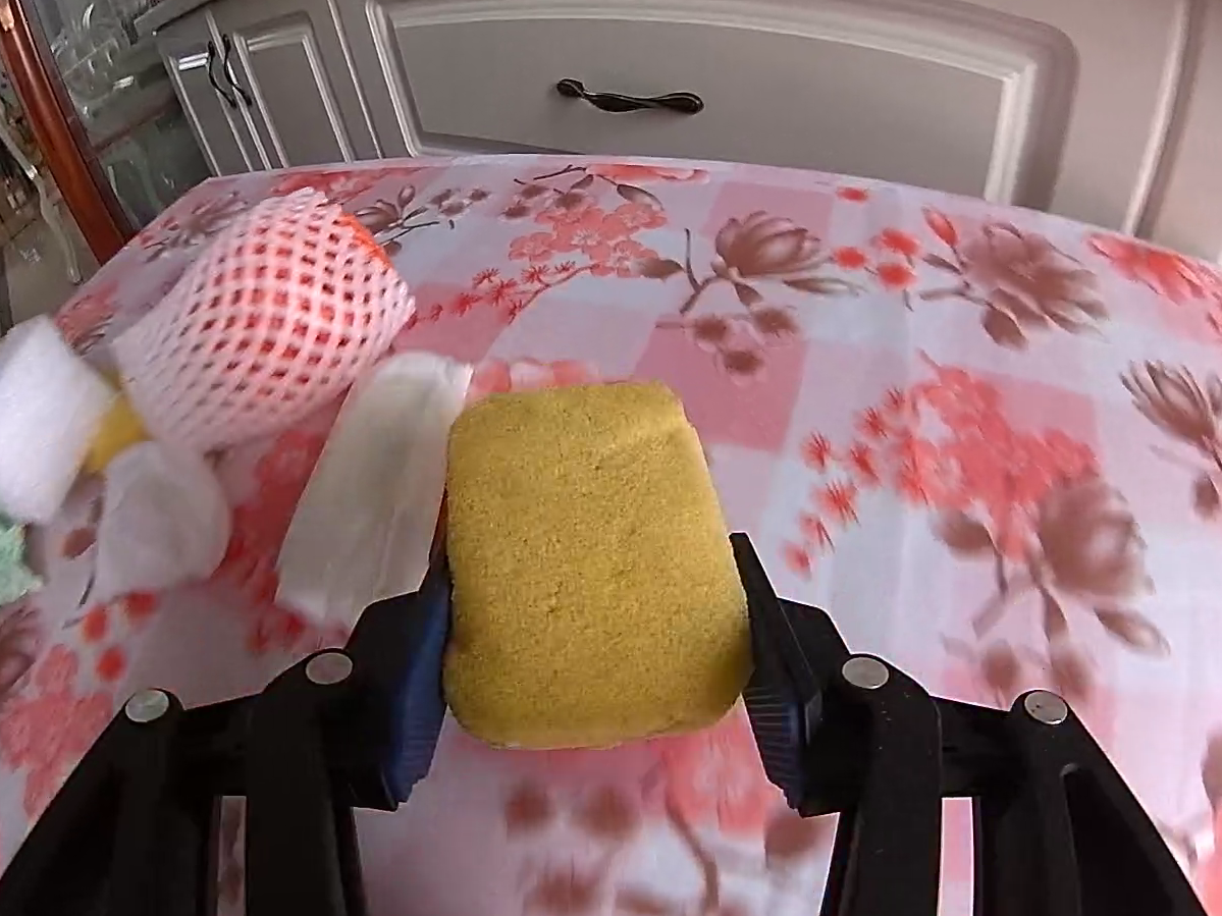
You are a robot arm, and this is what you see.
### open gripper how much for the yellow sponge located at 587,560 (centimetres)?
4.8

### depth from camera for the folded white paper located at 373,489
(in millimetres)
166

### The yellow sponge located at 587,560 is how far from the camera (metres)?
0.102

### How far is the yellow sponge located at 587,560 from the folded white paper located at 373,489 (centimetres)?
8.7

